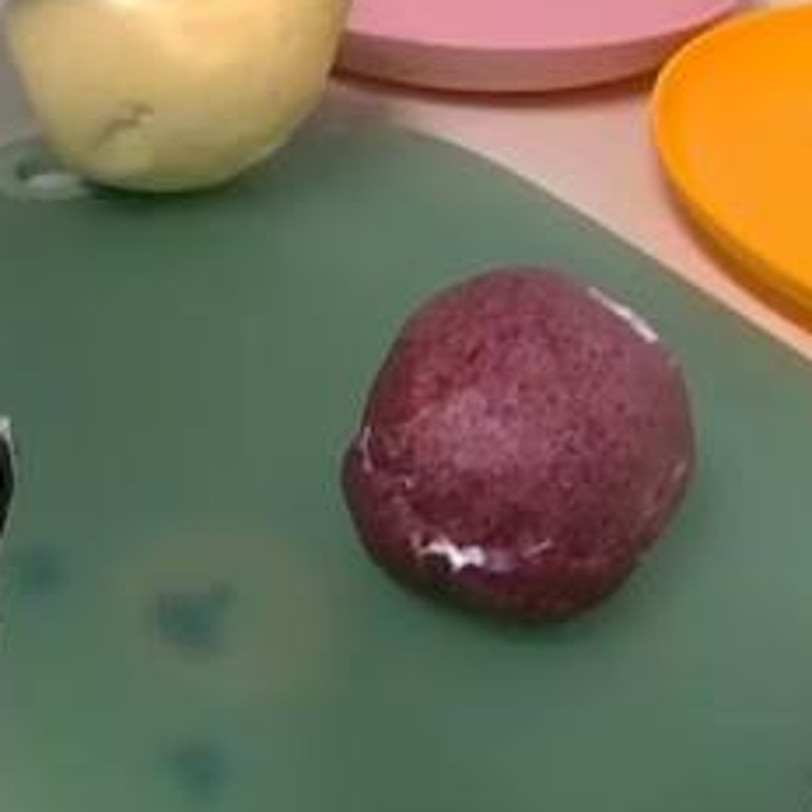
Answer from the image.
The direction the fruit at (162, 82) must move sideways to be horizontally centred in the image is right.
The way the fruit at (162, 82) must go, vertically in the frame, to land at the speckled dark red-purple ball at (523, 456) is down.
From the camera's view, relative to the speckled dark red-purple ball at (523, 456), the fruit at (162, 82) is on the left.
